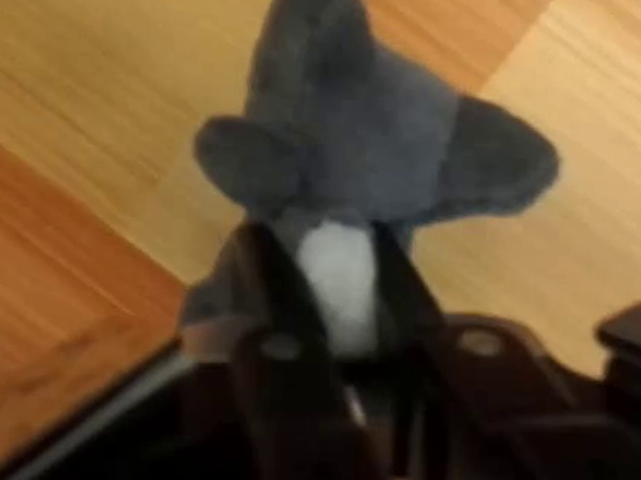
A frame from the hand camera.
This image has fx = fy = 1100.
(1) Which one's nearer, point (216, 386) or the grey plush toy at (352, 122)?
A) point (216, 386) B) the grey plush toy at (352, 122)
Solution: A
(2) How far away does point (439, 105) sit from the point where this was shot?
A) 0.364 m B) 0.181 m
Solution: B
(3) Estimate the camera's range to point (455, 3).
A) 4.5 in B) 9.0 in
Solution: B
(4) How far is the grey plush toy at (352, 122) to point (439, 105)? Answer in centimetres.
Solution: 1.6 cm.
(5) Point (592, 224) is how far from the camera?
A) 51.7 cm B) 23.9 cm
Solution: B
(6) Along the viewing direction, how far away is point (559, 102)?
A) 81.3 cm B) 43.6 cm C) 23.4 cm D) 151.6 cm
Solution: C
